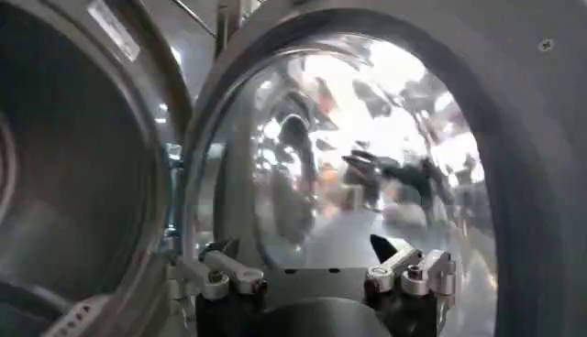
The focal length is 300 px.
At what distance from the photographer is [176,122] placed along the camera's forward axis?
496mm

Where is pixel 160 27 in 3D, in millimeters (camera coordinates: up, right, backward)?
(207, -192, -431)

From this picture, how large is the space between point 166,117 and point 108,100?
82 mm

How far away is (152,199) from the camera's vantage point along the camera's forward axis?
483mm

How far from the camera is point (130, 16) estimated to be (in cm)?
39.8

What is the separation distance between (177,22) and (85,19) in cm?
14.2

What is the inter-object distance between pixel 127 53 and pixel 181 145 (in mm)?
155

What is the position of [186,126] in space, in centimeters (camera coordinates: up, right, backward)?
(7.7, -18.2, -51.2)

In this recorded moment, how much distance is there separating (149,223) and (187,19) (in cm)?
33.9

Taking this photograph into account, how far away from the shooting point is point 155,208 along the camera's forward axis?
19.08 inches

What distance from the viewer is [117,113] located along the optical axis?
436 millimetres

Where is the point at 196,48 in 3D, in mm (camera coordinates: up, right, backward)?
(214, -169, -522)

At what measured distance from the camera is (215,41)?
57.6 centimetres

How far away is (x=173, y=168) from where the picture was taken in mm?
493

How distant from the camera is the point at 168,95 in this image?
476 millimetres

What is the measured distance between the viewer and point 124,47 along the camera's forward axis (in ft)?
1.325
